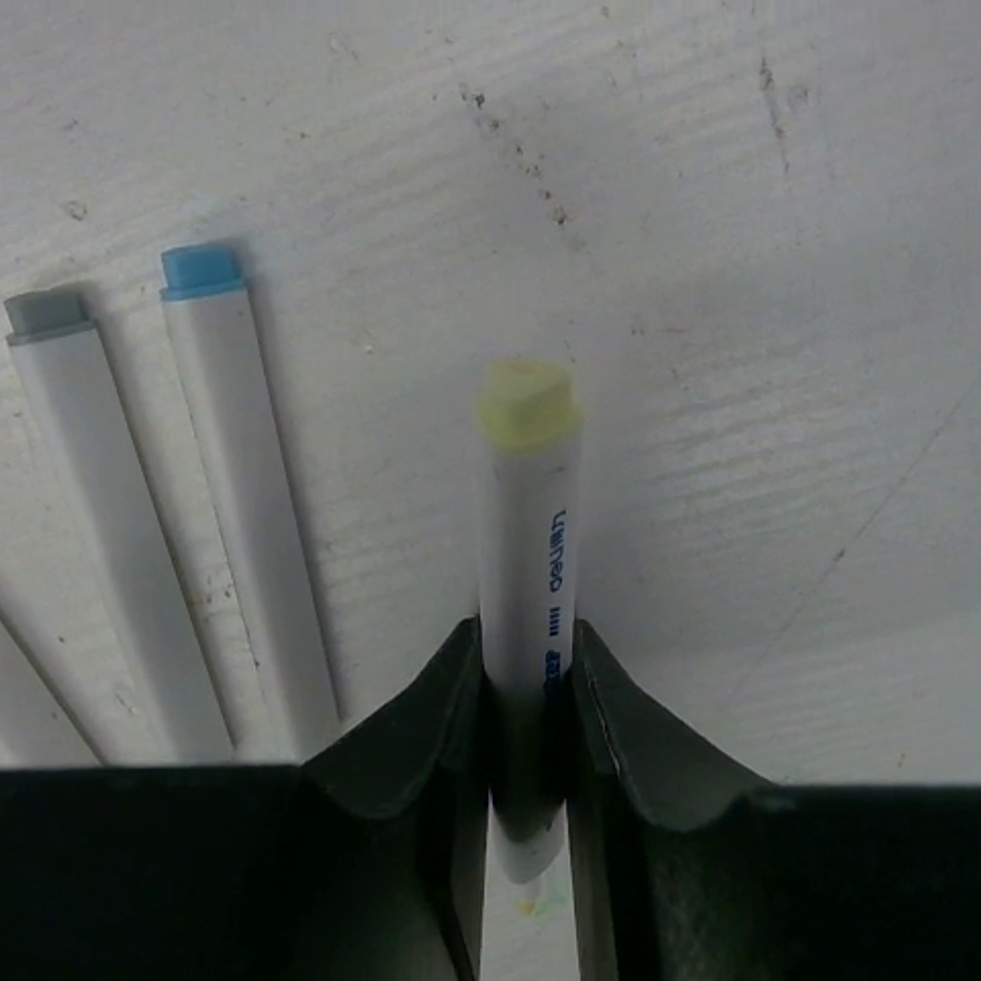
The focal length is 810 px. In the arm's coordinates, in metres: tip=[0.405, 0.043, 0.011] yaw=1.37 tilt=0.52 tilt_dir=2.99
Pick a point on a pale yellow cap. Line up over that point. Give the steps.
Pale yellow cap: at (528, 409)
Where the gripper would land: (526, 600)
Offset right in the picture ≈ 0.002 m
Offset up in the picture ≈ 0.046 m
Picture right, in the arm's axes = (cos(yaw), sin(yaw)) = (cos(1.37), sin(1.37)) = (0.199, 0.980)
Picture up, in the arm's axes = (-sin(yaw), cos(yaw)) = (-0.980, 0.199)
Move = offset right * picture right + offset up * picture up = 0.002 * (0.199, 0.980) + 0.046 * (-0.980, 0.199) = (-0.045, 0.011) m
New position = tip + move = (0.405, 0.043) + (-0.045, 0.011) = (0.360, 0.054) m
Distance to move = sqrt((-0.045)^2 + 0.011^2) = 0.046 m
Lined up before moving (within 0.02 m)? 0.046 >= 0.02, so no
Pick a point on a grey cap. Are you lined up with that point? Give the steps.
Grey cap: at (41, 315)
Where the gripper would land: (526, 600)
Offset right in the picture ≈ -0.074 m
Offset up in the picture ≈ 0.053 m
Picture right, in the arm's axes = (cos(yaw), sin(yaw)) = (cos(1.37), sin(1.37)) = (0.199, 0.980)
Picture up, in the arm's axes = (-sin(yaw), cos(yaw)) = (-0.980, 0.199)
Move = offset right * picture right + offset up * picture up = -0.074 * (0.199, 0.980) + 0.053 * (-0.980, 0.199) = (-0.067, -0.062) m
New position = tip + move = (0.405, 0.043) + (-0.067, -0.062) = (0.338, -0.019) m
Distance to move = sqrt((-0.067)^2 + (-0.062)^2) = 0.091 m
Lined up (within 0.02 m)? 0.091 >= 0.02, so no
